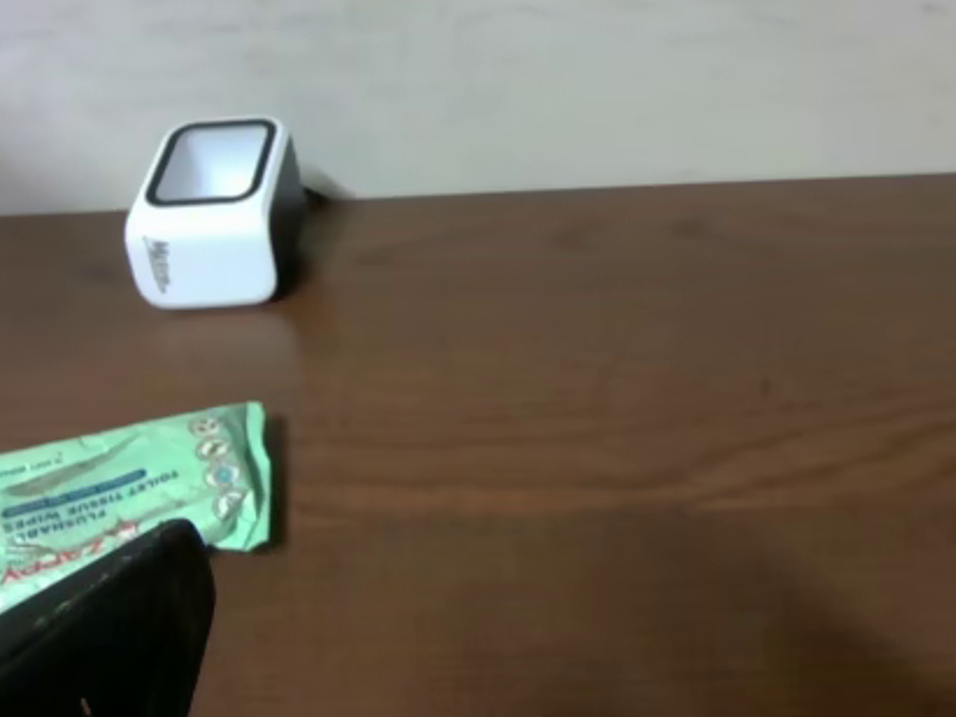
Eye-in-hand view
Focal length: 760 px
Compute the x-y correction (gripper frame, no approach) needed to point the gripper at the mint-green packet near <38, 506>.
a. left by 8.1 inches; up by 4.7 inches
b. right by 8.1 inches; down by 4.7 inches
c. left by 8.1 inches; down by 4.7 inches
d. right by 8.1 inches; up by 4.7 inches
c.
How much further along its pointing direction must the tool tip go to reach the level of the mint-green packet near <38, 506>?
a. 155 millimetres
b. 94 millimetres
a.
